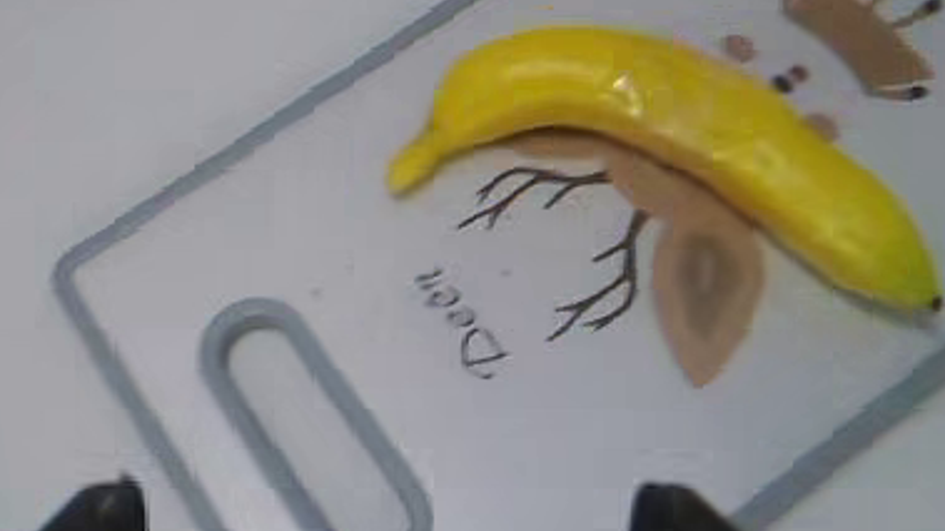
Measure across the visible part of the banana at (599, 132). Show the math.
Physical size ≈ 15.6 cm
Edges: (438, 96), (897, 201)
Apparent size = √((897 − 438)² + (201 − 96)²) = 471 px
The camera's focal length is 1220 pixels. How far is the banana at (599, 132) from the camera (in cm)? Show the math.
Depth = focal length × physical size ÷ apparent size = 1220 × 15.6 ÷ 471 = 40.4 cm
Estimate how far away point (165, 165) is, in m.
0.474
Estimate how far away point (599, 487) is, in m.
0.399
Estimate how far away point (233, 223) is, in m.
0.454
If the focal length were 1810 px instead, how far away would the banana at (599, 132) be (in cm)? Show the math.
Depth = focal length × physical size ÷ apparent size = 1810 × 15.6 ÷ 471 = 59.9 cm
